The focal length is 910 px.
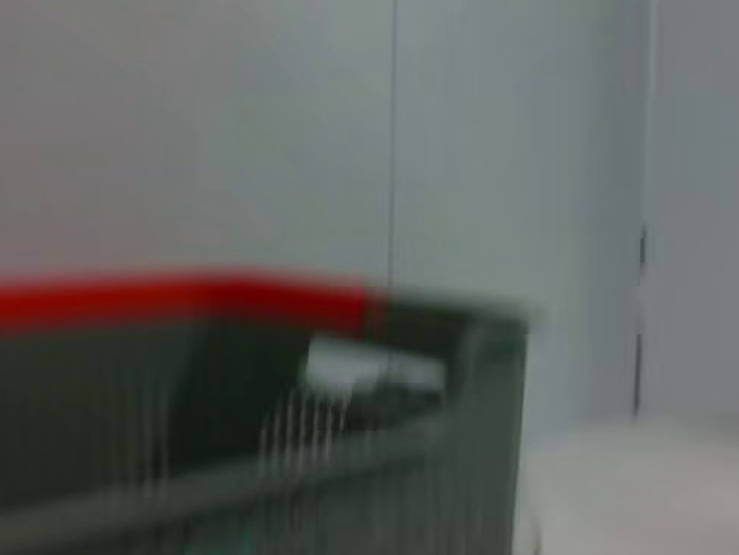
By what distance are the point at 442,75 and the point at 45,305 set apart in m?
0.393

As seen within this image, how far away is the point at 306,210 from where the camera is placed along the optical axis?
0.654m

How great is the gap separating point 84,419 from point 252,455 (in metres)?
0.102

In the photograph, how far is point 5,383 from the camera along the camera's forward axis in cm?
47.6

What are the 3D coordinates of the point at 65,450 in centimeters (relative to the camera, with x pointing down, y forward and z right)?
(9.6, 50.3, -16.9)

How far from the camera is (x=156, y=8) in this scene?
554 millimetres

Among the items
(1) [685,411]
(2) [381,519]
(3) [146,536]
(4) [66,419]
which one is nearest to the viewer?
(3) [146,536]

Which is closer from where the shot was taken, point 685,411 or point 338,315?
point 338,315

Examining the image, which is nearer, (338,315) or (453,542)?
(453,542)

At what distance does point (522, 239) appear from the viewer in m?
0.845

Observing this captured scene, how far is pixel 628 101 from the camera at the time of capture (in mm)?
957

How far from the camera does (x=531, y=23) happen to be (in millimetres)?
827

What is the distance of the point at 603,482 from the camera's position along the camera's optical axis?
2.562 feet

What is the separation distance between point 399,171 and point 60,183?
28.7 cm

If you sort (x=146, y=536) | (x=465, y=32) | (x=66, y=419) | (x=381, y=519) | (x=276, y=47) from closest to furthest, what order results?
1. (x=146, y=536)
2. (x=381, y=519)
3. (x=66, y=419)
4. (x=276, y=47)
5. (x=465, y=32)

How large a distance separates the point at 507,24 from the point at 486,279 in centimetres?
22.3

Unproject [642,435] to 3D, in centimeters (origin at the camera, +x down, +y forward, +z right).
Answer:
(15.7, 92.7, 26.9)

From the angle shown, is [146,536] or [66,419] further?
[66,419]

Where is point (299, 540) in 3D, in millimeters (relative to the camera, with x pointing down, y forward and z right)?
(85, 296, -23)

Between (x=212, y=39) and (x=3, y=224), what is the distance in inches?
7.20

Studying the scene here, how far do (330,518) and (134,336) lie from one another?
25.6cm

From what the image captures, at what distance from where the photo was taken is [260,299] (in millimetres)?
542

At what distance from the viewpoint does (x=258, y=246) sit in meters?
0.624
